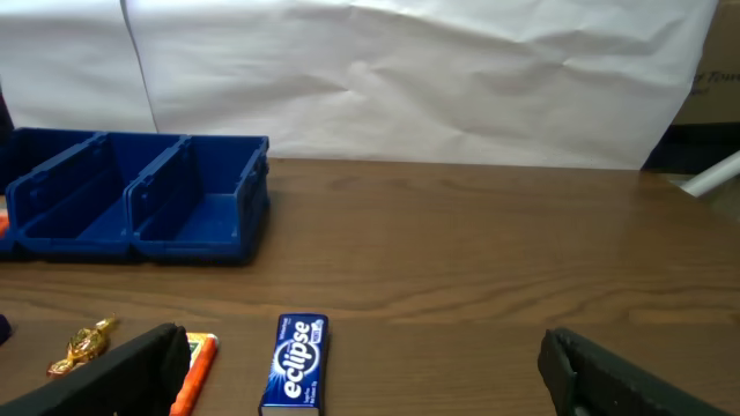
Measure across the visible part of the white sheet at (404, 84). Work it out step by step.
Physical span ≈ 80.2 cm
Edges: (147, 84), (692, 84)
Span in the image = 692 - 147 = 545 px
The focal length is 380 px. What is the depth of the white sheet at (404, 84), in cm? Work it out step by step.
Distance = focal length * physical span / span in the image = 380 * 80.2 / 545 = 55.9 cm
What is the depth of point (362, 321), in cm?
32.2
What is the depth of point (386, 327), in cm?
31.9
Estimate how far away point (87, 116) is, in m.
0.559
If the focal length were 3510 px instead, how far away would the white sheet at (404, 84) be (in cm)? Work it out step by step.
Distance = focal length * physical span / span in the image = 3510 * 80.2 / 545 = 516.5 cm
